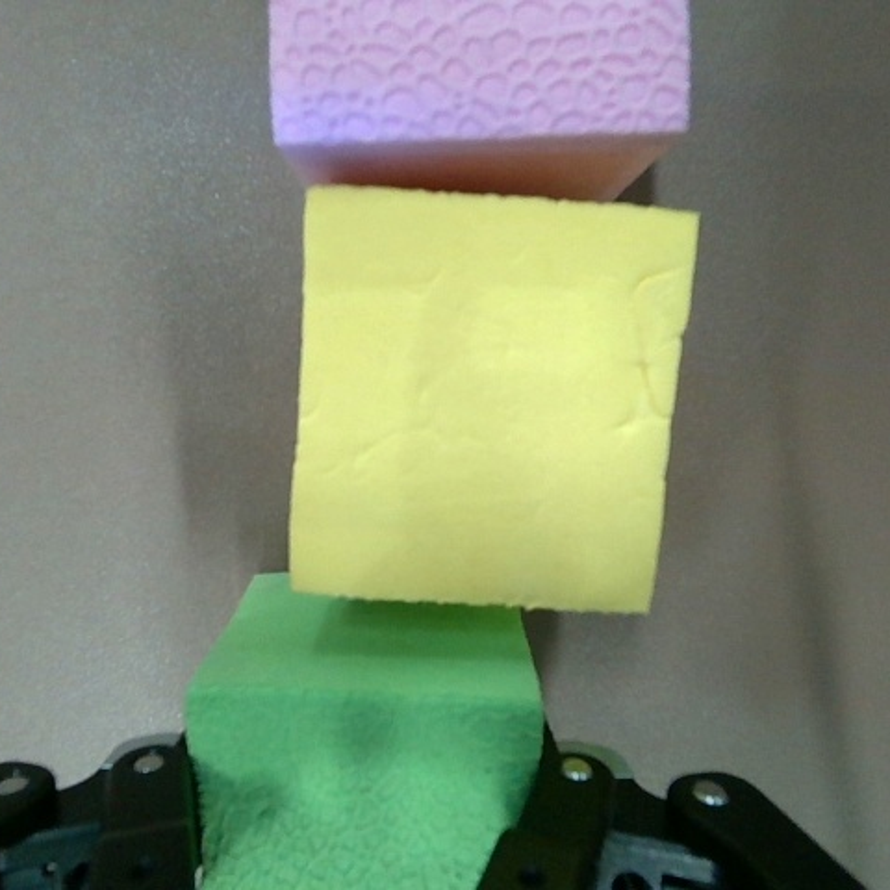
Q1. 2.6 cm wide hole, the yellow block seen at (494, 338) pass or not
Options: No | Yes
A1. No

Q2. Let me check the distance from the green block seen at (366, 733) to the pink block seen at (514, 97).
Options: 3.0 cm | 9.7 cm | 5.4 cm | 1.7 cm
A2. 9.7 cm

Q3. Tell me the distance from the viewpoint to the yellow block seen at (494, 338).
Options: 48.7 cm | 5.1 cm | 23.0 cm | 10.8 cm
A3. 10.8 cm

